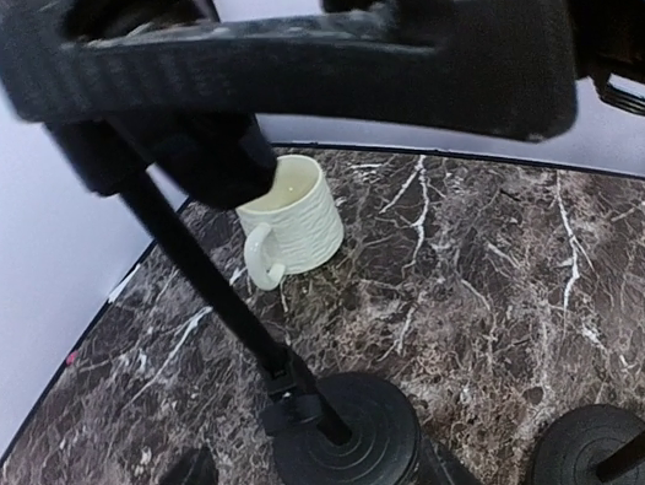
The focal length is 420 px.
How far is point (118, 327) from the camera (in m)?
0.45
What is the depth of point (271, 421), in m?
0.21
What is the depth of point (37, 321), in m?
0.42
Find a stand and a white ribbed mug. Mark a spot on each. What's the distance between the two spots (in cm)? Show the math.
Stand: pixel (599, 474), depth ~ 20.3 cm
White ribbed mug: pixel (293, 226), depth ~ 39.0 cm
Offset in the image plane ~ 26.7 cm
Depth offset = 39.0 - 20.3 = 18.7 cm
Straight-line distance = sqrt(offset in the image plane**2 + depth offset**2) = sqrt(26.7**2 + 18.7**2) = 32.6 cm
